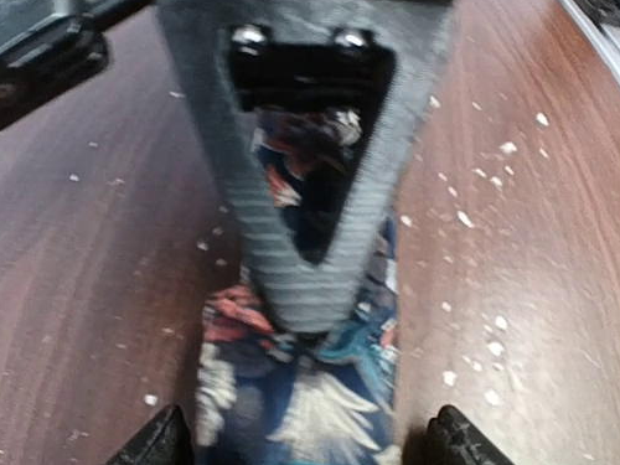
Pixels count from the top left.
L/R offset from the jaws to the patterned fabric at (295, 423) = 3 mm left
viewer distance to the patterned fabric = 77 mm
